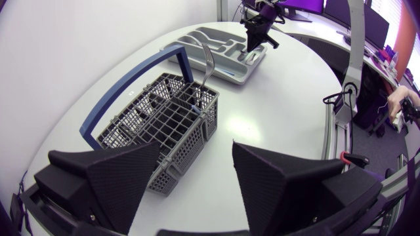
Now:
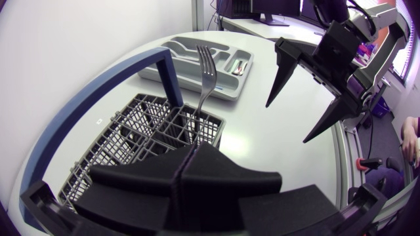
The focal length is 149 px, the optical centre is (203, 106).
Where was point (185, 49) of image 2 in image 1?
[208, 38]
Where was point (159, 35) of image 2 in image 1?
[187, 22]
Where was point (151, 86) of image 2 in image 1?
[174, 67]
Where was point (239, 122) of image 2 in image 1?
[242, 102]
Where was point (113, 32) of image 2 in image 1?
[144, 20]
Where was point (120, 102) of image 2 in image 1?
[150, 78]
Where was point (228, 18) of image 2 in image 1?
[253, 9]
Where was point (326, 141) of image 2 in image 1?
[317, 130]
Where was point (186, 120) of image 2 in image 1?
[194, 91]
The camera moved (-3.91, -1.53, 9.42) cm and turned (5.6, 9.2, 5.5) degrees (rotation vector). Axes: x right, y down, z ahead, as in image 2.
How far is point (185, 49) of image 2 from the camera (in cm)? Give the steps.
In image 1: (208, 38)
Lens distortion: too large to triangulate
Depth ≈ 56.1 cm
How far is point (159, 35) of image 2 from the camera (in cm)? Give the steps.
In image 1: (187, 22)
Lens distortion: too large to triangulate
Depth ≈ 85.8 cm
